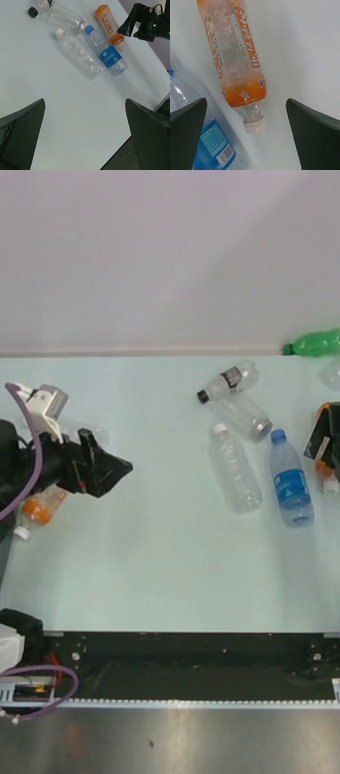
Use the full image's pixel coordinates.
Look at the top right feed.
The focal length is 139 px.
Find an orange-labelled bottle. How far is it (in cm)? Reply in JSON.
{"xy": [235, 60], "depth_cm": 17.3}
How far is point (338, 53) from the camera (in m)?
0.221
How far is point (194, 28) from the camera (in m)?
0.235
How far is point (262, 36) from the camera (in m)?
0.228
